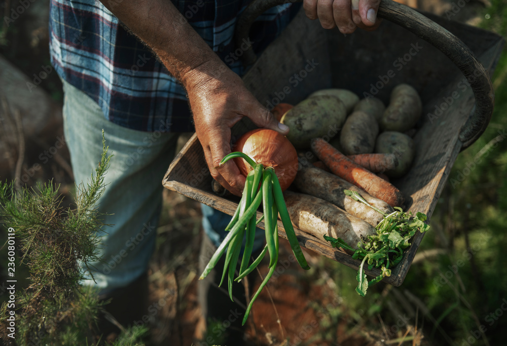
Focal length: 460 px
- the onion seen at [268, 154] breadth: 9.0 cm
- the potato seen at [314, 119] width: 7.6 cm
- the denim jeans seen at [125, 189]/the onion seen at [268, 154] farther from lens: the denim jeans
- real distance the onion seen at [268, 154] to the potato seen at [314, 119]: 17.0 cm
